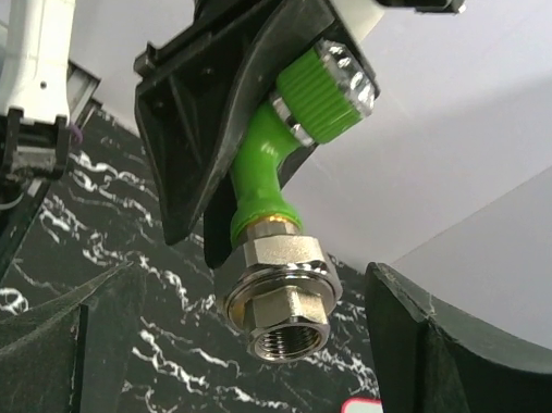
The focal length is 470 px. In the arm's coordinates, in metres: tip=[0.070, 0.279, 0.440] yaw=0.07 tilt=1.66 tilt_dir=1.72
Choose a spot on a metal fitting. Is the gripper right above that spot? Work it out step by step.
Metal fitting: at (277, 282)
Going straight down, the gripper lands at: (251, 272)
Offset right in the image ≈ 0.006 m
Offset up in the image ≈ -0.004 m
Image right, in the arm's axes = (cos(yaw), sin(yaw)) = (cos(0.07), sin(0.07)) = (0.998, 0.070)
Image up, in the arm's axes = (-sin(yaw), cos(yaw)) = (-0.070, 0.998)
Move = offset right × image right + offset up × image up = 0.006 × (0.998, 0.070) + (-0.004) × (-0.070, 0.998) = (0.006, -0.004) m
New position = tip + move = (0.070, 0.279) + (0.006, -0.004) = (0.076, 0.275) m
Length of the move = √(0.006² + (-0.004)²) = 0.007 m
Lined up (within 0.02 m)? 0.007 < 0.02, so yes
